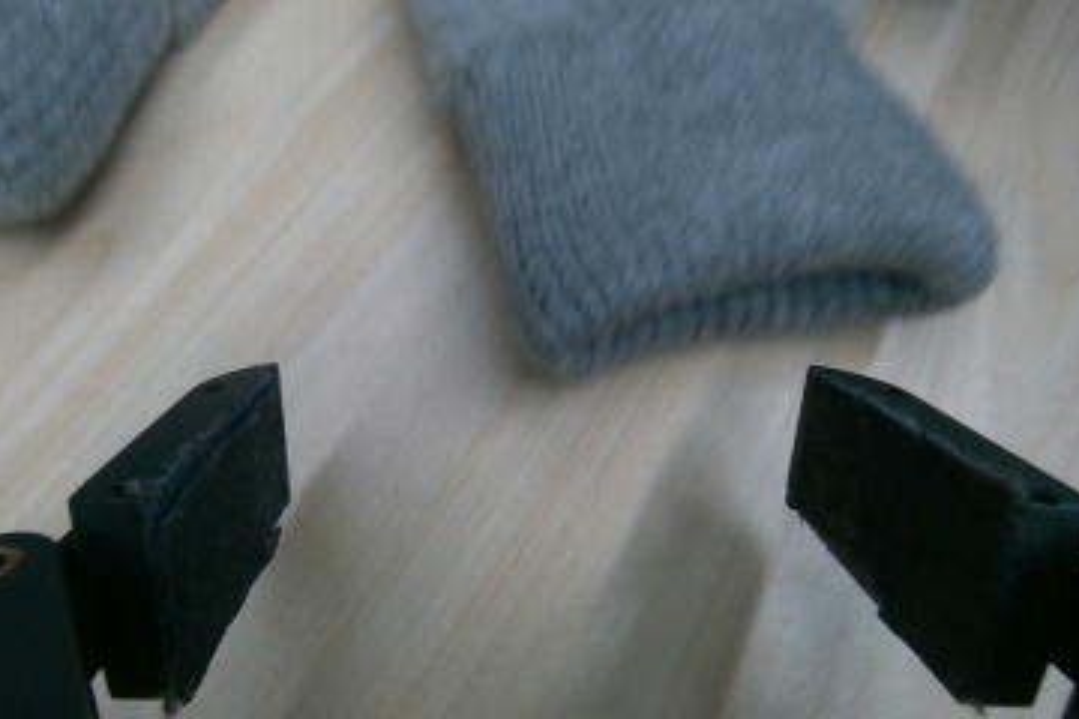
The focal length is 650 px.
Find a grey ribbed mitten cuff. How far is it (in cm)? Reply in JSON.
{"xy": [726, 196], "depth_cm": 11.5}
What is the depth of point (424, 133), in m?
0.146
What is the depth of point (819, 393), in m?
0.084
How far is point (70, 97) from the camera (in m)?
0.119
